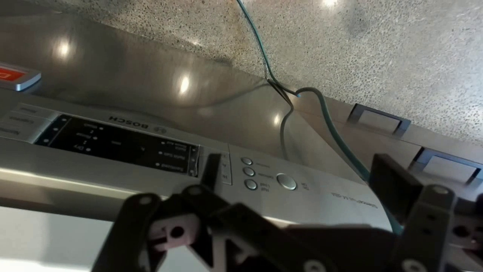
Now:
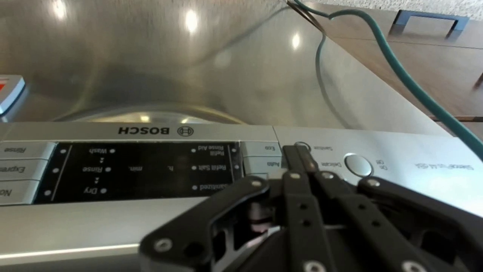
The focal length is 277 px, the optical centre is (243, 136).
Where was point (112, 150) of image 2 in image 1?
[101, 128]
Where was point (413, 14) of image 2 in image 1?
[366, 109]
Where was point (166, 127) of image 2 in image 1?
[146, 124]
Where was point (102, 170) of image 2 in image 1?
[90, 137]
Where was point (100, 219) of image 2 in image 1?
[81, 164]
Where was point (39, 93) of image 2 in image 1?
[50, 87]
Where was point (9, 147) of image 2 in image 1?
[25, 107]
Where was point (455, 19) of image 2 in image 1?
[400, 119]
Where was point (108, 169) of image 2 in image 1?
[95, 138]
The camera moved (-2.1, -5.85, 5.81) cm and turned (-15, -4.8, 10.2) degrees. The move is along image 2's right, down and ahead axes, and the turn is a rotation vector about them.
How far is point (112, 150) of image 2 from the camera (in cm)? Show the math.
Match in image 1: (101, 128)
Lens distortion: small
Without the rotation = (101, 128) rotated by (15, 4.8, -10.2) degrees = (120, 79)
Parallax in y = 79 - 150 = -71 px
Pixels from centre = 79 - 136 = -57 px
Depth = (focal length · move down - pixels from centre · move ahead) / parallax = (277 · (-5.85) - (-57) · 5.81) / (-71) = (-1620.45 - (-331.17)) / (-71) = -1289.28 / (-71) = 18.2 cm
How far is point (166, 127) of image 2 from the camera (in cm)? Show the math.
Match in image 1: (146, 124)
Lens distortion: small
Without the rotation = (146, 124) rotated by (15, 4.8, -10.2) degrees = (161, 66)
Parallax in y = 66 - 127 = -61 px
Pixels from centre = 66 - 136 = -70 px
Depth = (focal length · move down - pixels from centre · move ahead) / parallax = (277 · (-5.85) - (-70) · 5.81) / (-61) = (-1620.45 - (-406.7)) / (-61) = -1213.75 / (-61) = 19.9 cm
